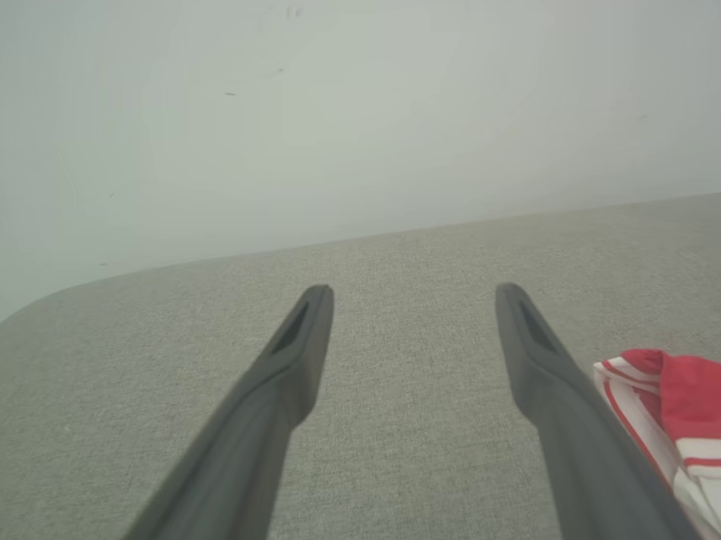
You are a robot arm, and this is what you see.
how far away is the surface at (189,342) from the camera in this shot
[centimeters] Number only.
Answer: 35.4
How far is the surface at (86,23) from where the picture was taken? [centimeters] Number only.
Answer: 56.7
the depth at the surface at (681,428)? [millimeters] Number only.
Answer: 190
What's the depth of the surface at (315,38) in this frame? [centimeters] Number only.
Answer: 57.1
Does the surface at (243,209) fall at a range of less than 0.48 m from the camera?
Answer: no
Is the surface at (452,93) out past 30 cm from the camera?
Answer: yes
